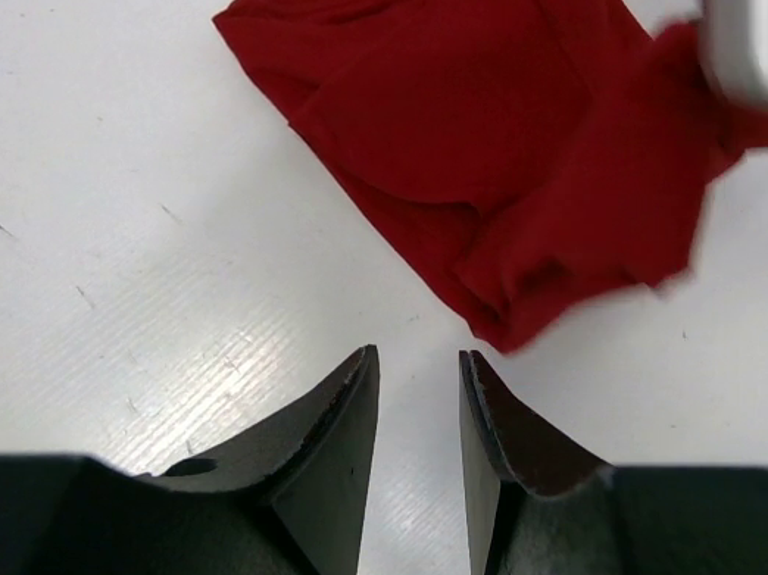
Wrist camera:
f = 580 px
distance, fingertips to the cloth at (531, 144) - 9.4 in
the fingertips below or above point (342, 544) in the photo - above
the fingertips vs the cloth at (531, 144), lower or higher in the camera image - lower
